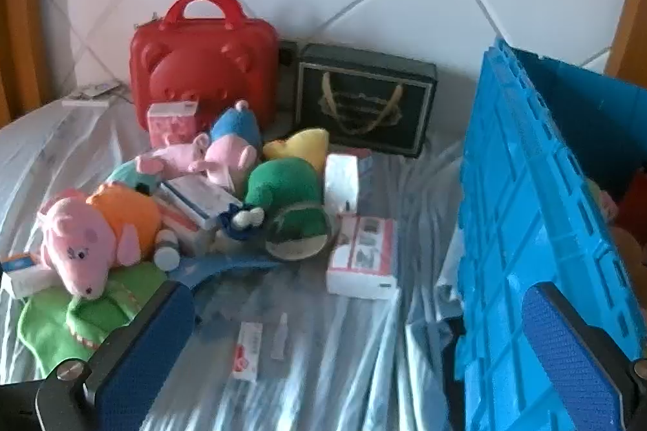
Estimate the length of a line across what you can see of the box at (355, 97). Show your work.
Physical size ≈ 26.6 cm
Edge pixels: (296, 87), (430, 111)
Size in pixels = √((430 − 296)² + (111 − 87)²) = 136 px
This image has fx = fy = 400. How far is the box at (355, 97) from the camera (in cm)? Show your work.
Depth = focal length × physical size / size in pixels = 400 × 26.6 / 136 = 78.2 cm
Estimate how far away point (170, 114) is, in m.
0.634
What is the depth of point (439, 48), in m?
0.849
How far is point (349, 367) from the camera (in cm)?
41.6
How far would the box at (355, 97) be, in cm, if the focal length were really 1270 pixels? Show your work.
Depth = focal length × physical size / size in pixels = 1270 × 26.6 / 136 = 248.4 cm
